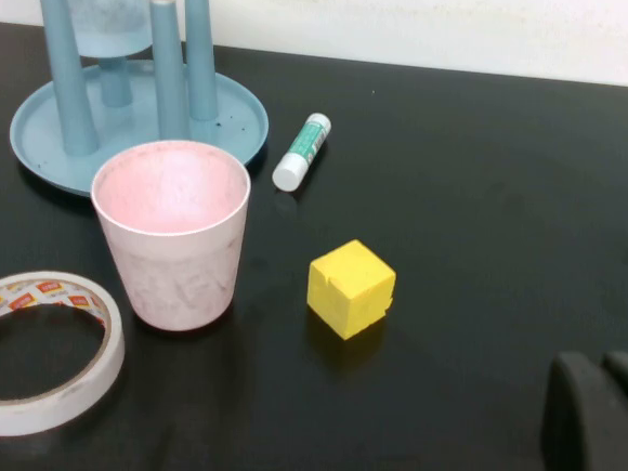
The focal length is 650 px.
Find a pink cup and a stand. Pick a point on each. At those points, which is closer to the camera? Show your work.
Pink cup: pixel (175, 237), depth ≈ 30.3 cm
Stand: pixel (34, 141), depth ≈ 45.2 cm
Comparison: 30.3 < 45.2
Closer to the camera: pink cup
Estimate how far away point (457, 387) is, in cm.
34.3
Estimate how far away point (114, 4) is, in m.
0.425
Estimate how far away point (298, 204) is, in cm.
44.2
